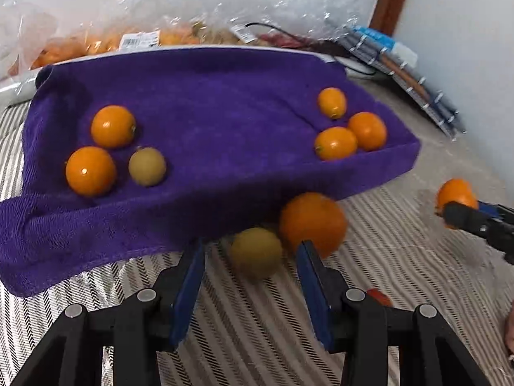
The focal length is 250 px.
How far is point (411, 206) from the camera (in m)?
0.203
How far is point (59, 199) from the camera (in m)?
0.109
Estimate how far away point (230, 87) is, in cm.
26.7
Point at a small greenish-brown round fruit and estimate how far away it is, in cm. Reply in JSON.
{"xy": [147, 166], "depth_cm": 14.7}
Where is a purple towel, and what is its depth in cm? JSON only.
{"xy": [234, 119], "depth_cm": 22.5}
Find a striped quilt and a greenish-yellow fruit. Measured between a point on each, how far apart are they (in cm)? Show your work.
Striped quilt: pixel (251, 365), depth ≈ 10.1 cm
Greenish-yellow fruit: pixel (255, 252), depth ≈ 12.4 cm
Gap across the image ≈ 5.5 cm
Depth gap = 12.4 − 10.1 = 2.3 cm
Straight-line distance = √(gap across the image² + depth gap²) = √(5.5² + 2.3²) = 6.0 cm
